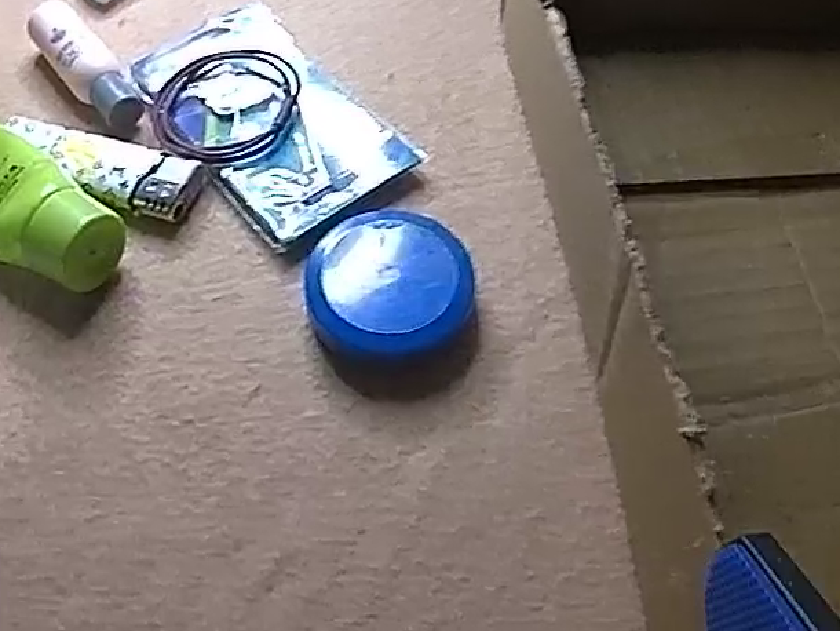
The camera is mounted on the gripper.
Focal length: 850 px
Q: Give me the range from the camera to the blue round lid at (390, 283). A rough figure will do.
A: 10 inches
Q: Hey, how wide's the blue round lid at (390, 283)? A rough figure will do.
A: 2 inches
